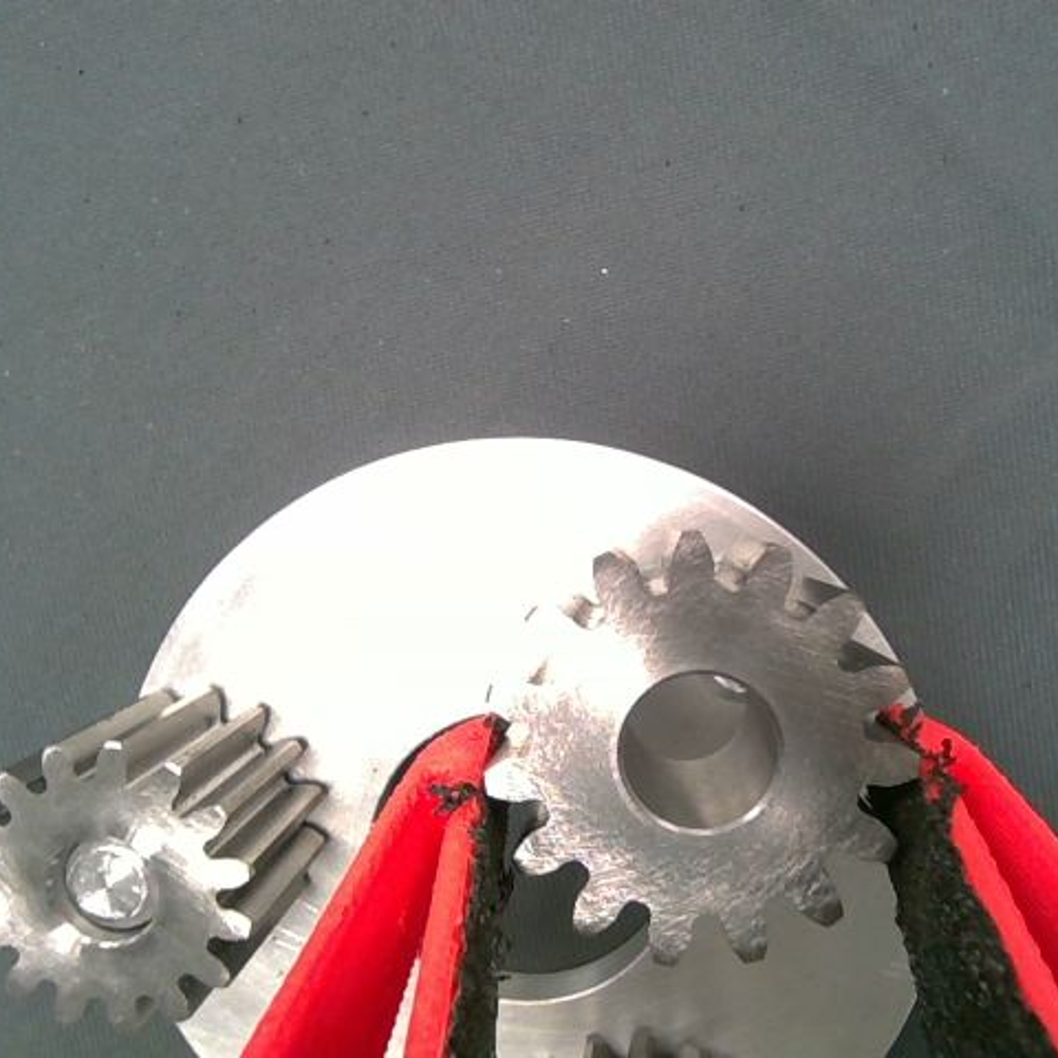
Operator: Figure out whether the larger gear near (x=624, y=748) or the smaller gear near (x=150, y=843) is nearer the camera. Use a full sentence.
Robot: Of the smaller gear near (x=150, y=843) and the larger gear near (x=624, y=748), the shallower in depth is the larger gear.
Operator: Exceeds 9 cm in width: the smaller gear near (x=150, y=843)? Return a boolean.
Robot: false
